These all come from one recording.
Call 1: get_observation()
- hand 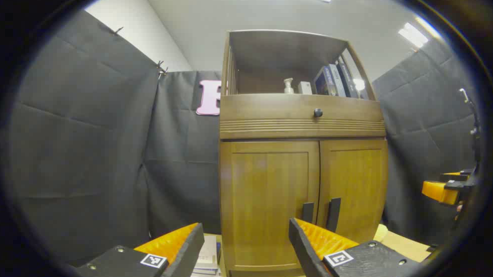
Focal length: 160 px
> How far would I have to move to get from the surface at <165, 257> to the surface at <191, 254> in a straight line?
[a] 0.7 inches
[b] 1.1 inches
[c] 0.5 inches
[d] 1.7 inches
[b]
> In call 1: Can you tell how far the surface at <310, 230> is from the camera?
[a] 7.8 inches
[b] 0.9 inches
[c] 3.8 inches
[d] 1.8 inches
[c]
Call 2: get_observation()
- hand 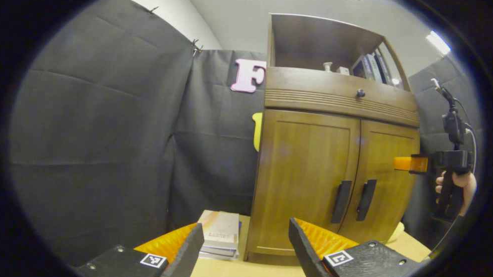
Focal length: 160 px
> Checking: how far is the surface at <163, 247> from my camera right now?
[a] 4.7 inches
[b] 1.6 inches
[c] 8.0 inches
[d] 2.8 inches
[d]
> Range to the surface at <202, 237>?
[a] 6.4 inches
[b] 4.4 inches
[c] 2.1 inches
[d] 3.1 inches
[b]
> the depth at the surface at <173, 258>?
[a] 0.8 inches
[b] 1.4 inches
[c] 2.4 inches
[c]
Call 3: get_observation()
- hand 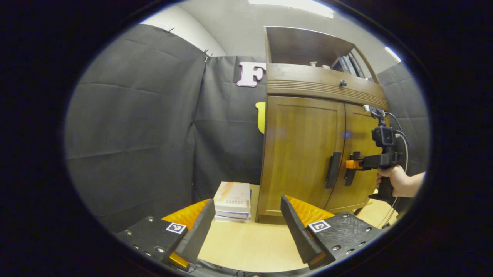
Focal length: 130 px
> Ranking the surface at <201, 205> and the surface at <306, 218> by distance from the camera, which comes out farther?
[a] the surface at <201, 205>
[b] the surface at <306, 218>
[a]
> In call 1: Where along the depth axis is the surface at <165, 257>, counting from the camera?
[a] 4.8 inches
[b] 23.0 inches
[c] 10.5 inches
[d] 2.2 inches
[d]
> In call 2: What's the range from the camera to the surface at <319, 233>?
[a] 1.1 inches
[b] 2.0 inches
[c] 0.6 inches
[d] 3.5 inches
[d]
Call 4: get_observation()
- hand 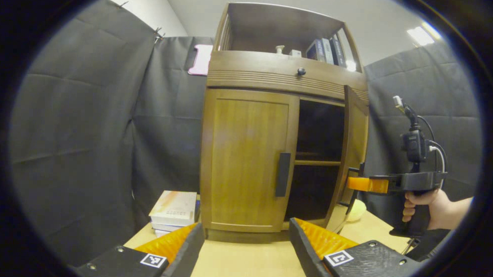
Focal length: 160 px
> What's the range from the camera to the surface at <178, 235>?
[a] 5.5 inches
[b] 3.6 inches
[b]
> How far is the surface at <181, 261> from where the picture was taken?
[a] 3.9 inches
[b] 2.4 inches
[b]
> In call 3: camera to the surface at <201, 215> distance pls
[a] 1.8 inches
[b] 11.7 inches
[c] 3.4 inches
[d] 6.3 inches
[c]
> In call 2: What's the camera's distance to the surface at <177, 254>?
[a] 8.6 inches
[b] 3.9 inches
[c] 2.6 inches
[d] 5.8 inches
[c]
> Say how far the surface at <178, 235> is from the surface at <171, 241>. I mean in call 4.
0.4 inches
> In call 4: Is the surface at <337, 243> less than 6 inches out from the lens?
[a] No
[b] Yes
[b]
